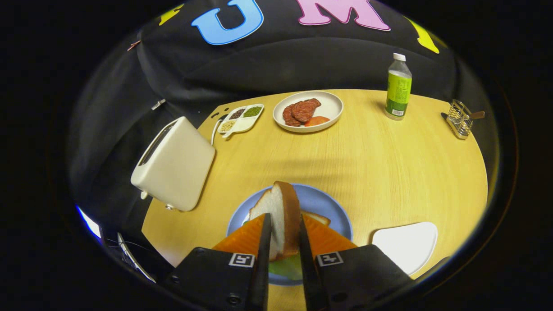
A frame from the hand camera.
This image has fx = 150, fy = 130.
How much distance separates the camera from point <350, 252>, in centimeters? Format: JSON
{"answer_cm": 5.9}
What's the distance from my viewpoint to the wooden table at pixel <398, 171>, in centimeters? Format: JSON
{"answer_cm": 20.3}
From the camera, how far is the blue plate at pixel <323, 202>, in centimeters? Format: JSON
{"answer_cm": 21.2}
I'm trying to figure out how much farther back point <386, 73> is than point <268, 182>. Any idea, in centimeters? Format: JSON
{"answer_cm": 5.7}
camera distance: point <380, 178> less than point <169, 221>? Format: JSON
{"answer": true}
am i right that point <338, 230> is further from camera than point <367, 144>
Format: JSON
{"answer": false}
